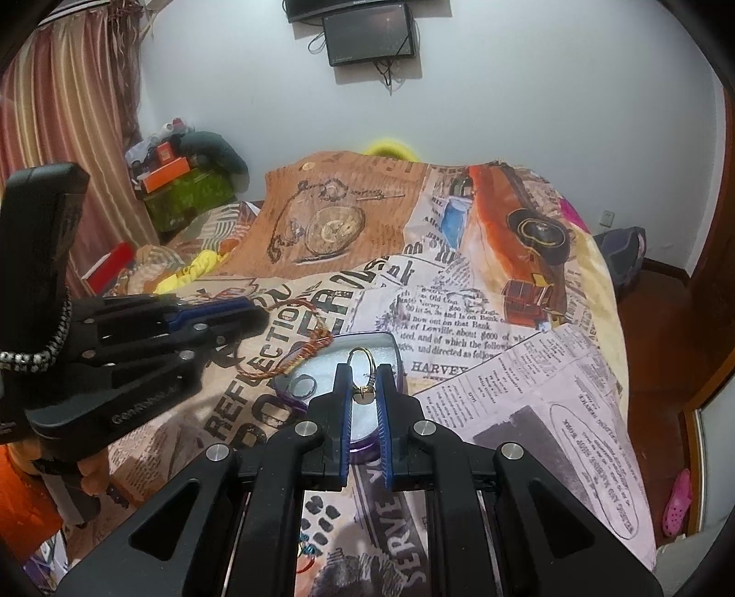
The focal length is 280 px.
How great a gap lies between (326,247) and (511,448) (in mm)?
501

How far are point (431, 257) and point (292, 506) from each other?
1.253ft

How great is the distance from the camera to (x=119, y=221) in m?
1.24

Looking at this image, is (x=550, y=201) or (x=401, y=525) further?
(x=550, y=201)

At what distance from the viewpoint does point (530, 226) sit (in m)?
0.48

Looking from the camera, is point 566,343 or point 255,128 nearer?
point 566,343

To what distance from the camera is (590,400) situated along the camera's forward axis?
0.527ft

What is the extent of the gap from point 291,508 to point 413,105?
1.40 meters

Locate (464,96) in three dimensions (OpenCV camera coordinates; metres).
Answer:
(0.469, -0.911, 0.934)

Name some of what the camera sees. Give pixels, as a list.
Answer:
- bracelet (317, 337)
- silver ring (302, 385)
- small charm (361, 356)

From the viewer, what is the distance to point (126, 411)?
70 mm

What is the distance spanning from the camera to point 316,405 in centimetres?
8.9

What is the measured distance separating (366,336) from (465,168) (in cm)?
64.9

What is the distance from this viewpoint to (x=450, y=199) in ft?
1.93

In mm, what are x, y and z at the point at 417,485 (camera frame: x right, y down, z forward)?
(16, 49, 64)

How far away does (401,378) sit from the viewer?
0.662 ft

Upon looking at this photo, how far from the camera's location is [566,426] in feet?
0.50

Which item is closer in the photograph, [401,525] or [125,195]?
[401,525]
